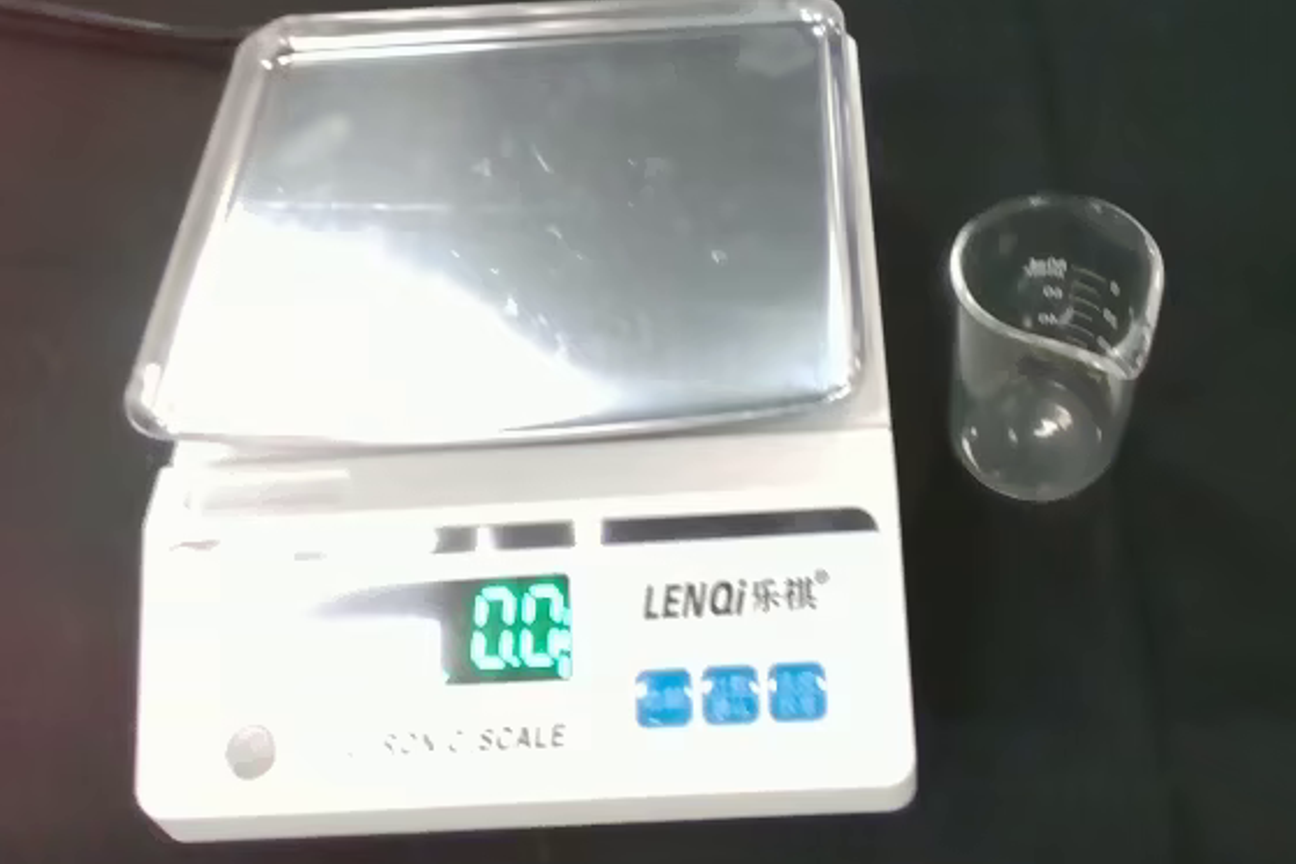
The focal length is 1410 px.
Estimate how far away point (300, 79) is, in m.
0.425
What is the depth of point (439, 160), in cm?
40.3
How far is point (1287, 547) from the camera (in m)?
0.388
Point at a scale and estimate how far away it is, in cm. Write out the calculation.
Pixel: (520, 538)
Edge pixels: (146, 431), (885, 397)
Span in the image = √((885 - 146)² + (431 - 397)²) = 740 px
Real span ≈ 18.2 cm
Distance = focal length × real span / span in the image = 1410 × 18.2 / 740 = 34.7 cm
